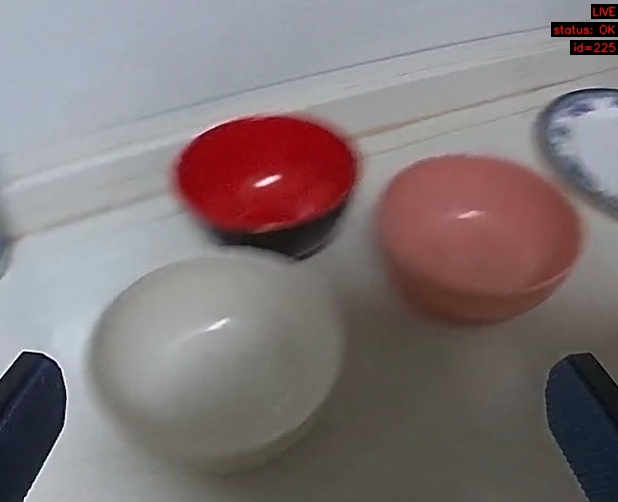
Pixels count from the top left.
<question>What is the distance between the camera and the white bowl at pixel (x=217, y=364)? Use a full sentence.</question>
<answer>From where the picture was taken, the white bowl at pixel (x=217, y=364) is about 12.8 inches away.</answer>
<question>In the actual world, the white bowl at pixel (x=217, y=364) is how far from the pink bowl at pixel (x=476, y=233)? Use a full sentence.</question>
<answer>The distance of the white bowl at pixel (x=217, y=364) from the pink bowl at pixel (x=476, y=233) is about 7.3 inches.</answer>
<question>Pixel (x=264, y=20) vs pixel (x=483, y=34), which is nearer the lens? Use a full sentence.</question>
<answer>In this photo, of pixel (x=264, y=20) and pixel (x=483, y=34), the one closer to the camera is pixel (x=264, y=20).</answer>
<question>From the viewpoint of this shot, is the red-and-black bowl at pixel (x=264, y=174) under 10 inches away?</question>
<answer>No.</answer>
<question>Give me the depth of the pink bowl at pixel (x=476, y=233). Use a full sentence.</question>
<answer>Seen from the camera, the pink bowl at pixel (x=476, y=233) lies at a depth of 15.0 inches.</answer>
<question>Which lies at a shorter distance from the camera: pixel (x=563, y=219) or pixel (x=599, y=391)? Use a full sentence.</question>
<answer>Of pixel (x=563, y=219) and pixel (x=599, y=391), the one in front from the camera's view is pixel (x=599, y=391).</answer>
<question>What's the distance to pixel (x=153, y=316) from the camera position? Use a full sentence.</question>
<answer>The range from the camera to pixel (x=153, y=316) is 12.2 inches.</answer>
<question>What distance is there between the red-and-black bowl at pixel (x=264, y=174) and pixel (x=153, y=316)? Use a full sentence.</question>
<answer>The distance from the red-and-black bowl at pixel (x=264, y=174) to pixel (x=153, y=316) is 5.7 inches.</answer>
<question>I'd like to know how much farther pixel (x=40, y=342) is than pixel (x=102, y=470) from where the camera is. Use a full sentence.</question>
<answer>The extra depth of pixel (x=40, y=342) over pixel (x=102, y=470) is 2.4 inches.</answer>
